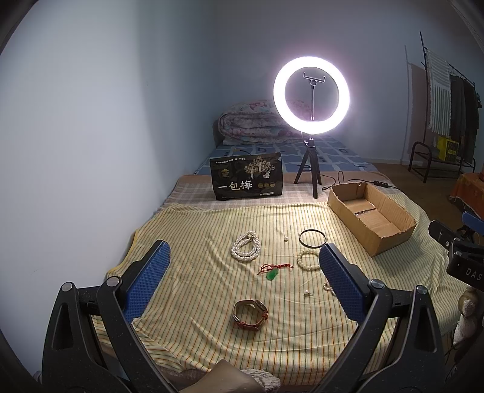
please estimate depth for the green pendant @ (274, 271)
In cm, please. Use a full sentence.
Looking through the camera, the green pendant @ (274, 271) is about 35.9 cm away.
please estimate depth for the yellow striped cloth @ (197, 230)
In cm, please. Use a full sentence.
Looking through the camera, the yellow striped cloth @ (197, 230) is about 48.9 cm away.
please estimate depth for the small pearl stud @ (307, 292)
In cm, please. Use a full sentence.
Looking through the camera, the small pearl stud @ (307, 292) is about 30.1 cm away.
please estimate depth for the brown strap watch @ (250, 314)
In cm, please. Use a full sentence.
Looking through the camera, the brown strap watch @ (250, 314) is about 27.7 cm away.
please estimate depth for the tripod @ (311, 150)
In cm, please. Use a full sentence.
Looking through the camera, the tripod @ (311, 150) is about 60.0 cm away.
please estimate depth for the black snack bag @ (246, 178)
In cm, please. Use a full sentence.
Looking through the camera, the black snack bag @ (246, 178) is about 61.6 cm away.
